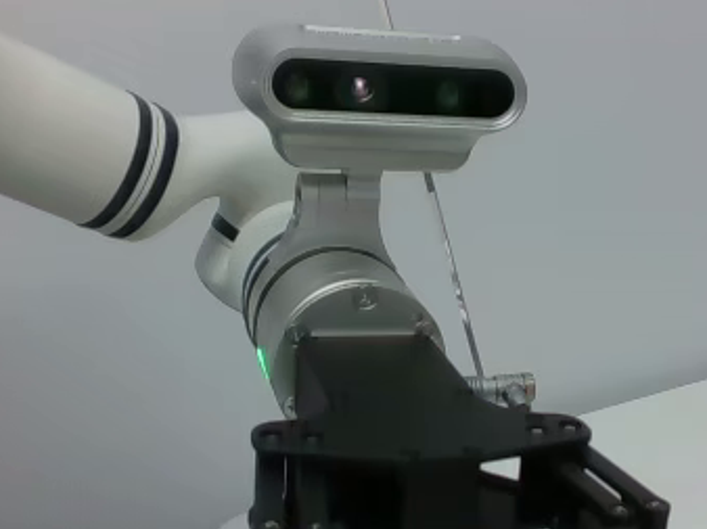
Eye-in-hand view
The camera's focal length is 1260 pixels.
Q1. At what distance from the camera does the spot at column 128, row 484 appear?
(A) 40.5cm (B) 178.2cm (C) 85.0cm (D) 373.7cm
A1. C

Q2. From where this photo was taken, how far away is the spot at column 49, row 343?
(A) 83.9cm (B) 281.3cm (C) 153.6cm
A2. A

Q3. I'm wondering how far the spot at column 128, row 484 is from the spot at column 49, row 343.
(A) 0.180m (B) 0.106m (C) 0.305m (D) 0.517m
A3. B

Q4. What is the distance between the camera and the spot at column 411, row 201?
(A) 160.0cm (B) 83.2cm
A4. B

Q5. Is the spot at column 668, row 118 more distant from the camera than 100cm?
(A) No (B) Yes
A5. A

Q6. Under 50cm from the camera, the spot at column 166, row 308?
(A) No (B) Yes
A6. A

